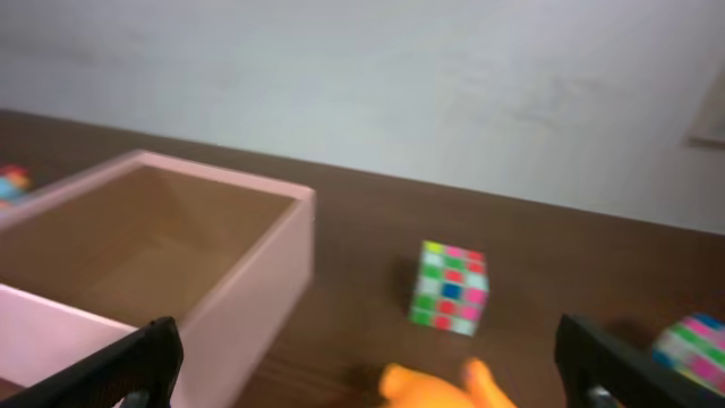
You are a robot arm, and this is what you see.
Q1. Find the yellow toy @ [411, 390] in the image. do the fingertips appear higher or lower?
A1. higher

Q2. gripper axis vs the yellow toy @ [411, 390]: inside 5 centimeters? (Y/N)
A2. N

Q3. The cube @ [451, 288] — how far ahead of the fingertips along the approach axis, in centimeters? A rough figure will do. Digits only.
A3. 18

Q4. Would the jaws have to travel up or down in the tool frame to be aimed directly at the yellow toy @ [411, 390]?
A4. down

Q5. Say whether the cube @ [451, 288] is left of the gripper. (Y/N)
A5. N

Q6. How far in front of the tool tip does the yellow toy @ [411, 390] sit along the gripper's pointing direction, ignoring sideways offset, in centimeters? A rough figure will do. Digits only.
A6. 8

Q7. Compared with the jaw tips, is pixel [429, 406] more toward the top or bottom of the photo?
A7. bottom

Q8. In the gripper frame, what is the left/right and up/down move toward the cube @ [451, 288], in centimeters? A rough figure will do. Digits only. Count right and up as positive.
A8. 8, -13

